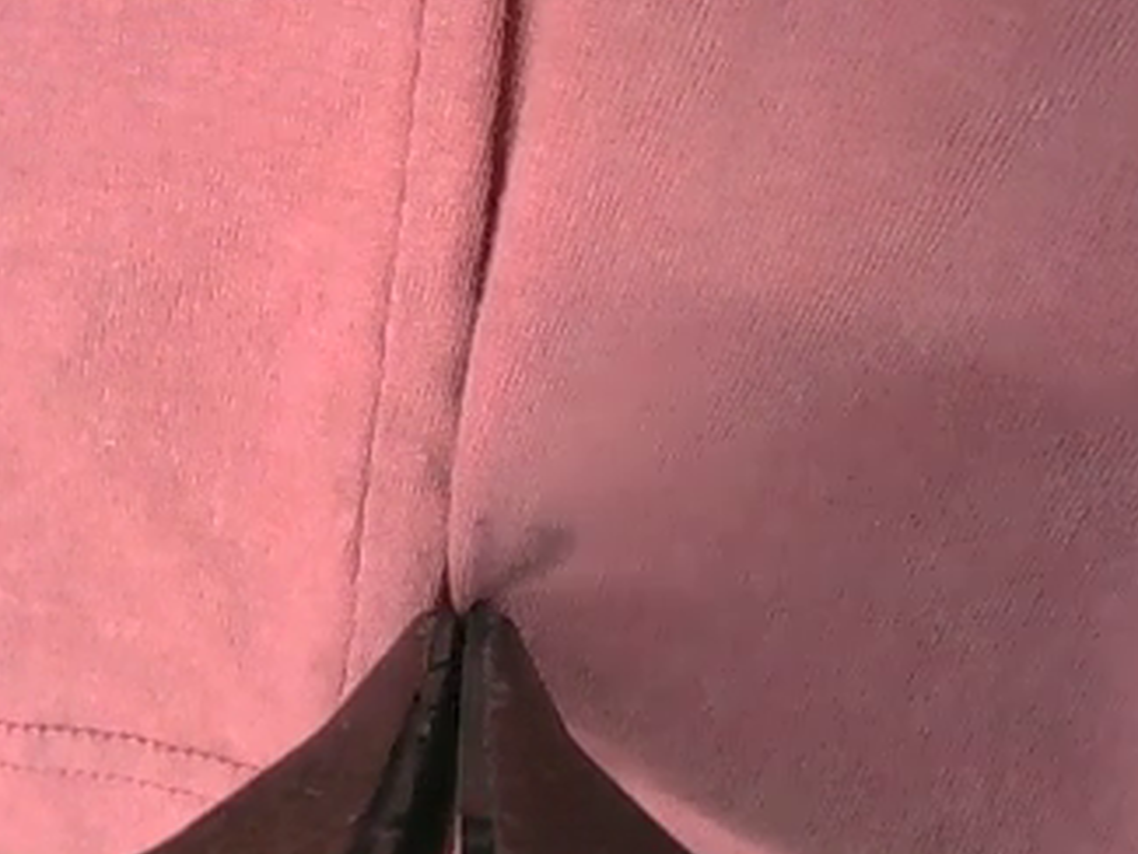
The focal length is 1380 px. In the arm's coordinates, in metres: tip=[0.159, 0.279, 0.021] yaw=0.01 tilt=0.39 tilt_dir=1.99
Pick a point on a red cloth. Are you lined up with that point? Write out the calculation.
Red cloth: pixel (877, 187)
Spot straight below the gripper: (474, 615)
Offset right in the image: about 0.038 m
Offset up in the image: about 0.050 m
Image right, in the arm's axes = (cos(yaw), sin(yaw)) = (cos(0.01), sin(0.01)) = (1.000, 0.010)
Image up, in the arm's axes = (-sin(yaw), cos(yaw)) = (-0.010, 1.000)
Move = offset right * image right + offset up * image up = 0.038 * (1.000, 0.010) + 0.050 * (-0.010, 1.000) = (0.037, 0.050) m
Target = tip + move = (0.159, 0.279) + (0.037, 0.050) = (0.196, 0.329) m
Distance to move = sqrt(0.037^2 + 0.050^2) = 0.062 m
Lined up (within 0.02 m)? 0.062 >= 0.02, so no
